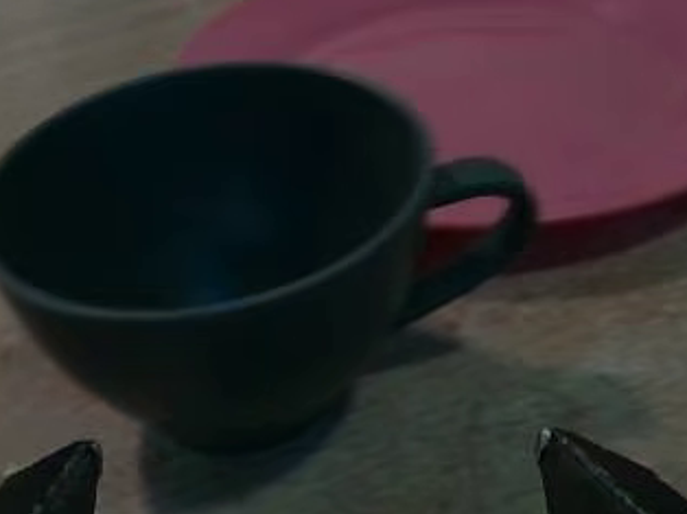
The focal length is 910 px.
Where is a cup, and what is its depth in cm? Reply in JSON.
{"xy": [202, 235], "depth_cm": 23.0}
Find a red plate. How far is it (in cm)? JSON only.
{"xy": [624, 71], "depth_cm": 31.8}
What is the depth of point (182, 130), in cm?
22.3
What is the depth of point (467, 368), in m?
0.224
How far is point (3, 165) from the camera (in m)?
0.198
